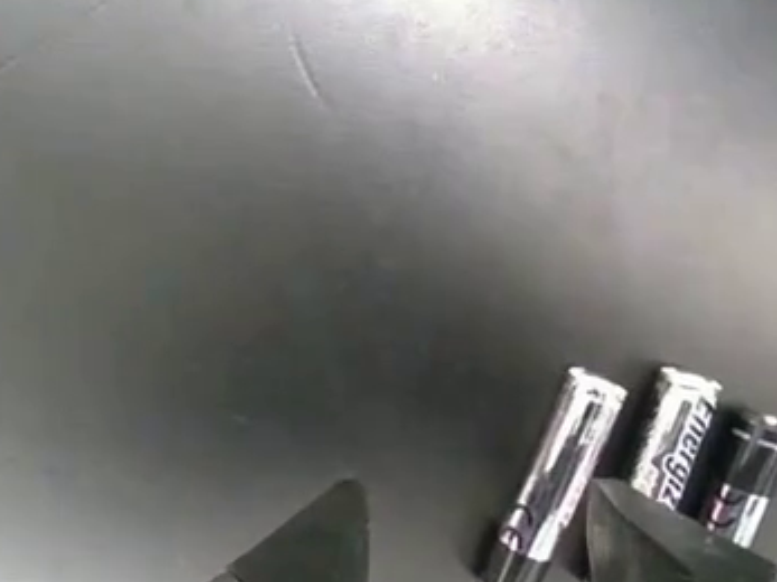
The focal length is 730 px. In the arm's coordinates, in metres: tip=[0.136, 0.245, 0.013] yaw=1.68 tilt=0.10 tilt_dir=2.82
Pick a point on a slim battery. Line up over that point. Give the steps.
Slim battery: at (592, 397)
Where the gripper would land: (458, 455)
Gap right in the picture ≈ 0.023 m
Gap up in the picture ≈ 0.012 m
Picture right, in the arm's axes = (cos(yaw), sin(yaw)) = (cos(1.68), sin(1.68)) = (-0.109, 0.994)
Picture up, in the arm's axes = (-sin(yaw), cos(yaw)) = (-0.994, -0.109)
Move = gap right · picture right + gap up · picture up = 0.023 · (-0.109, 0.994) + 0.012 · (-0.994, -0.109) = (-0.014, 0.022) m
Goal = tip + move = (0.136, 0.245) + (-0.014, 0.022) = (0.122, 0.267) m
Length of the move = √((-0.014)² + 0.022²) = 0.026 m
Lined up to begin with (within 0.02 m)? 0.026 ≥ 0.02, so no
